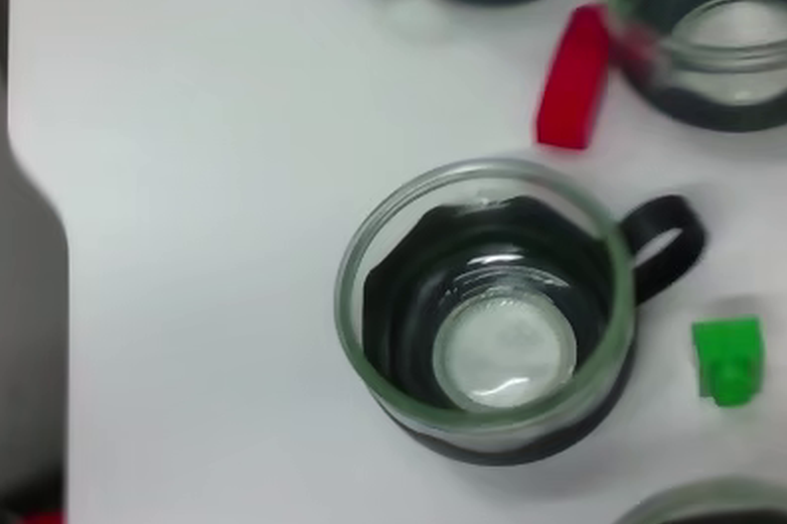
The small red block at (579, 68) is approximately 1.6 centimeters in width.
